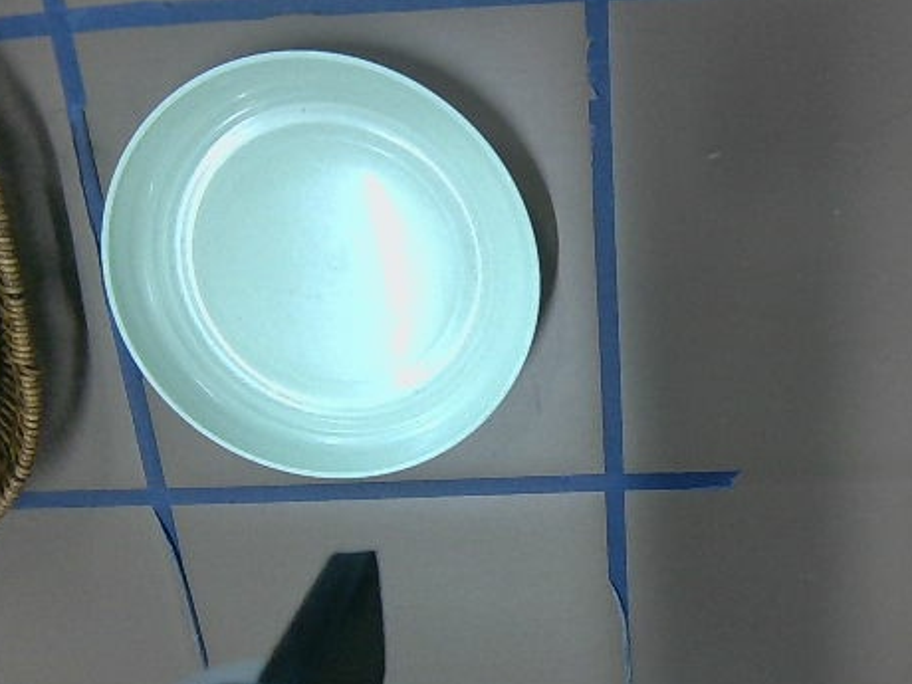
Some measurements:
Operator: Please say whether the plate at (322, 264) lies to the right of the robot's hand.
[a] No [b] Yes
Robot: a
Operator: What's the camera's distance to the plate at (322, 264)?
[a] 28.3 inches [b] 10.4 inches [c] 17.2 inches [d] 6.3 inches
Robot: c
